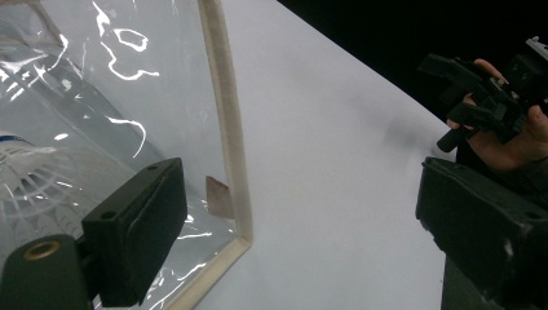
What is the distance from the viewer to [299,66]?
44.2 centimetres

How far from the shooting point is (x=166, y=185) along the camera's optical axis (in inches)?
3.21

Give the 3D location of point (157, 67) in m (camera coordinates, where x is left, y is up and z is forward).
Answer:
(0.120, 0.089, 0.285)

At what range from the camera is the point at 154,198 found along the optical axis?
74 millimetres

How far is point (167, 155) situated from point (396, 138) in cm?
33.0

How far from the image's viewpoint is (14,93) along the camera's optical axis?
0.643ft

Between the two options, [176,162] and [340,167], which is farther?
[340,167]

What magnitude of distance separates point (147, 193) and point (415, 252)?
0.271 meters

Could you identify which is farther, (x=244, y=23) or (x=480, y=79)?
(x=244, y=23)

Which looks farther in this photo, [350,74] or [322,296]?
[350,74]

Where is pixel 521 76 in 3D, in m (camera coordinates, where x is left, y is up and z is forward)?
(-0.294, 0.093, 0.332)

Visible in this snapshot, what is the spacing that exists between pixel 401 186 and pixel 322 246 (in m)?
0.162

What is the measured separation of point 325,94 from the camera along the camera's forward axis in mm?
413

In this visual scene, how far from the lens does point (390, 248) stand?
257mm

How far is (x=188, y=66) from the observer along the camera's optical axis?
310mm

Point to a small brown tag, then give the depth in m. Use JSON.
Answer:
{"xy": [221, 196], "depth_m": 0.161}

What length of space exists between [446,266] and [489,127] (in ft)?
0.535

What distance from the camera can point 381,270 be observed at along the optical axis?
234 millimetres

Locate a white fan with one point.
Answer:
(40, 187)
